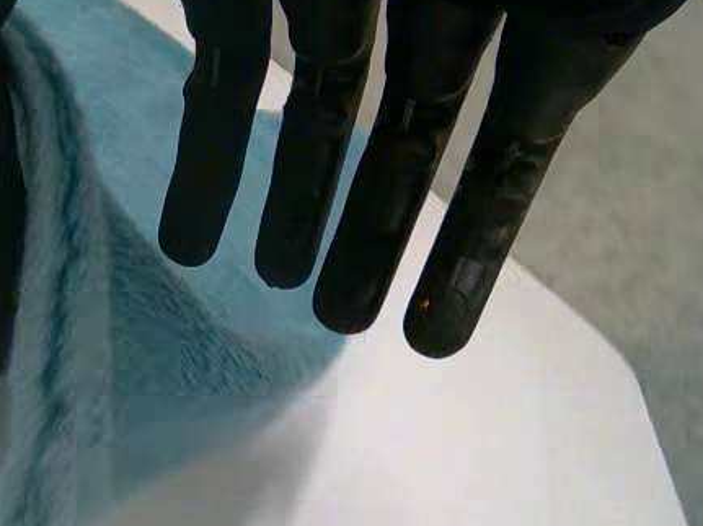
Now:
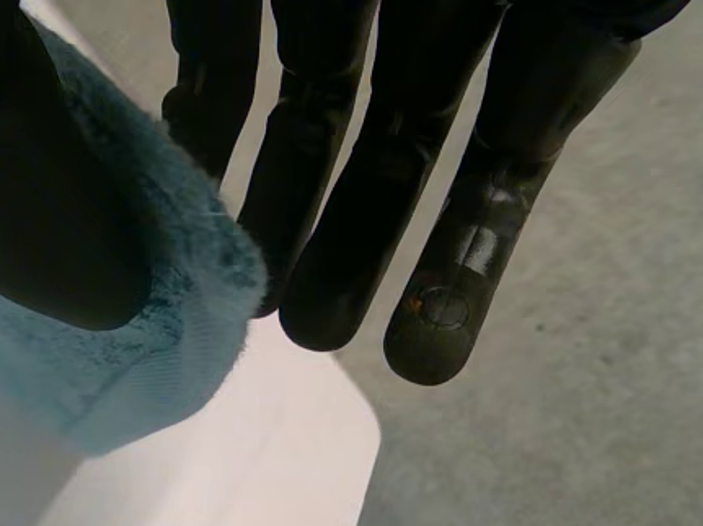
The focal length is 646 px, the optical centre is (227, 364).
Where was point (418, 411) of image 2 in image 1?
[673, 333]
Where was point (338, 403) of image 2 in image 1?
[578, 339]
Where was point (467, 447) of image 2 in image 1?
out of view
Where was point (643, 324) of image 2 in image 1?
out of view
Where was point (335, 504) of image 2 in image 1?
[642, 463]
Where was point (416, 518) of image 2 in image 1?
[686, 473]
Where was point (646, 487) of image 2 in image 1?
out of view
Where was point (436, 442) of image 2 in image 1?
out of view
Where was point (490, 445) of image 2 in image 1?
out of view
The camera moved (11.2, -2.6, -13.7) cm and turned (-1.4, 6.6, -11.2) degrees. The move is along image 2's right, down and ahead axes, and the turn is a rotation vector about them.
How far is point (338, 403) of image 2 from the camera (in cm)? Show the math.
Match in image 1: (578, 339)
Lens distortion: small
With the camera's turn undone = (578, 339) rotated by (1.4, -6.6, 11.2) degrees = (487, 383)
Parallax in x = 487 - 338 = 149 px
Pixels from centre = 487 - 227 = 260 px
Depth = (focal length * move right - pixels from centre * move ahead) / parallax = (646 * 11.2 - 260 * (-13.7)) / 149 = (7235.2 - (-3562)) / 149 = 10797.2 / 149 = 72.5 cm
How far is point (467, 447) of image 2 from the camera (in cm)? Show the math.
Match in image 1: out of view, so can't triangulate
Depth by eye ~ 76.2 cm
